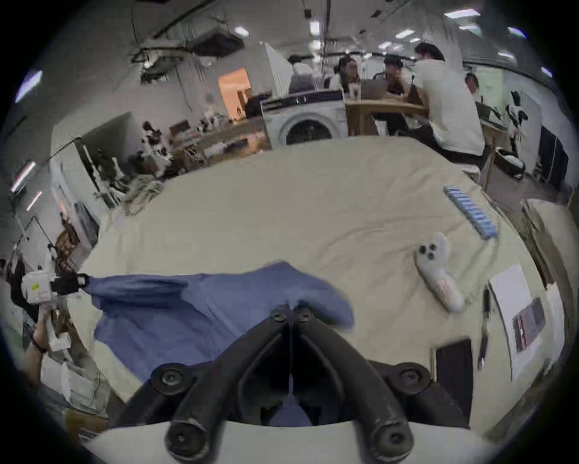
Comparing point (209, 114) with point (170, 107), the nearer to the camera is point (170, 107).
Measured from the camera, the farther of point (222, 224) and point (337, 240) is point (222, 224).
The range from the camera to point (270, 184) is 544 mm.
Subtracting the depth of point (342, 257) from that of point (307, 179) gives 230 mm.
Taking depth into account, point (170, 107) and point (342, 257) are 6558 mm apart.
